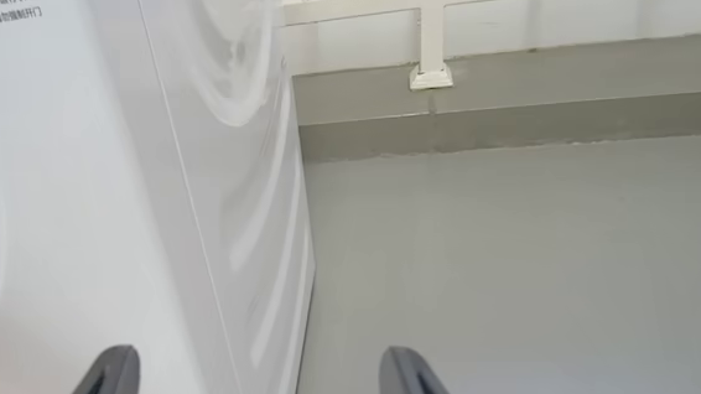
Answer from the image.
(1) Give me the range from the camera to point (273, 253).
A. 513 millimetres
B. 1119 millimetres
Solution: A
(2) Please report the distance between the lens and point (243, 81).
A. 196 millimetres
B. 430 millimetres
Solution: B
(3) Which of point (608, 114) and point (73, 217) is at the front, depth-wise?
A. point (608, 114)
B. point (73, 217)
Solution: B
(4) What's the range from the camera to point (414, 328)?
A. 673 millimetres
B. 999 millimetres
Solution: A
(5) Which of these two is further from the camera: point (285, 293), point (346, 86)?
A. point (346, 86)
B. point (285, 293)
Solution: A
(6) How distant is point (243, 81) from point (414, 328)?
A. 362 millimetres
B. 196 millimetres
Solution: A
